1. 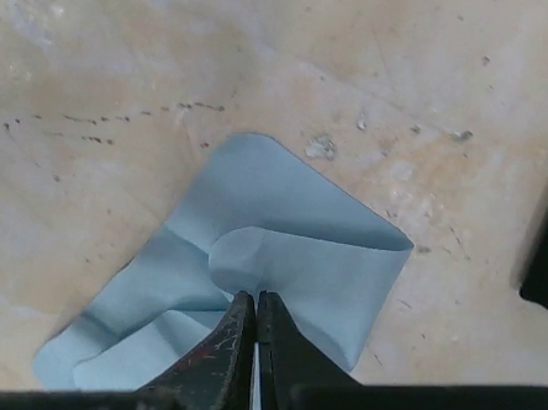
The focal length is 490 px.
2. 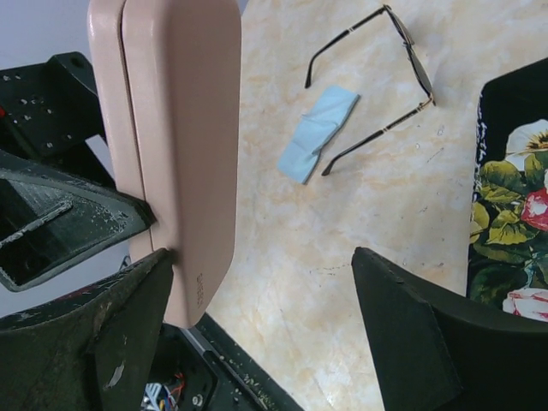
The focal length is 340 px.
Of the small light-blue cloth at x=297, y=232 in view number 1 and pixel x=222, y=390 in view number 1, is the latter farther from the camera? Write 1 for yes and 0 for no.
0
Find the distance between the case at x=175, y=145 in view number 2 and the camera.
Approx. 12.4 centimeters.
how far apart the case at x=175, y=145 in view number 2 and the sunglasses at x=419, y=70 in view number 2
Approx. 27.7 centimeters.
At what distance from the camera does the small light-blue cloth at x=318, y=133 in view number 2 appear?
Approx. 42.6 centimeters.
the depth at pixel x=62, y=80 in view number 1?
Approx. 14.7 centimeters.
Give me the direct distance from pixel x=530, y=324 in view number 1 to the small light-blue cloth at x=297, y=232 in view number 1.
Approx. 8.7 centimeters.
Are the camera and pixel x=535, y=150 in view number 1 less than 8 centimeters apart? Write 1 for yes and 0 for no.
0
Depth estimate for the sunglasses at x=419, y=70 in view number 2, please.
Approx. 31.3 centimeters.
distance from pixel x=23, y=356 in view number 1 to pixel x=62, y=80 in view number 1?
Approx. 9.6 centimeters.
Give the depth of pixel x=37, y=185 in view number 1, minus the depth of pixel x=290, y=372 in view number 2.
-20.7 centimeters.
